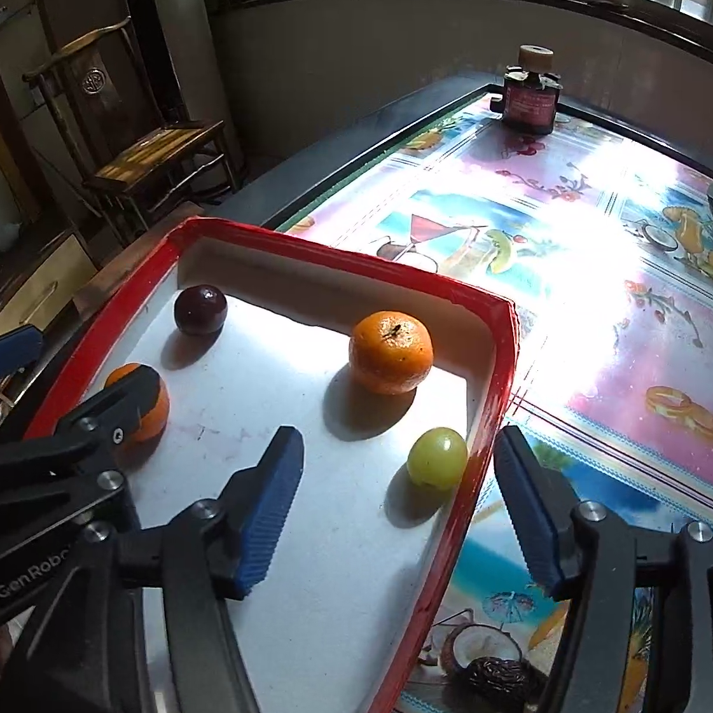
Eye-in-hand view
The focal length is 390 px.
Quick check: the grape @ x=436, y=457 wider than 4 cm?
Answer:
no
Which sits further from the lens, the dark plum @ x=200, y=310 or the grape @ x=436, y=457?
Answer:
dark plum
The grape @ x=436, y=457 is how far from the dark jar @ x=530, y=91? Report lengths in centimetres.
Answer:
34.9
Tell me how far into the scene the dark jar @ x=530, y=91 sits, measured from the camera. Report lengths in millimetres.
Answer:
311
